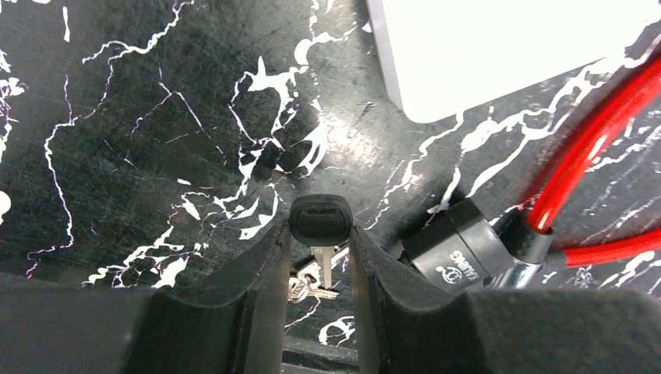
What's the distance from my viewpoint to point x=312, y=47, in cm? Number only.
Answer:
14.0
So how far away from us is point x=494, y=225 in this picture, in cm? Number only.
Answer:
22.0
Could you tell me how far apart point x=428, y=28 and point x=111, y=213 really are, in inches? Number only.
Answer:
6.5
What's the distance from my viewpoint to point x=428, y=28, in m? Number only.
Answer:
0.122
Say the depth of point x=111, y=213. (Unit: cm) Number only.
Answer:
16.4
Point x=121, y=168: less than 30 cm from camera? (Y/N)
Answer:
Y.
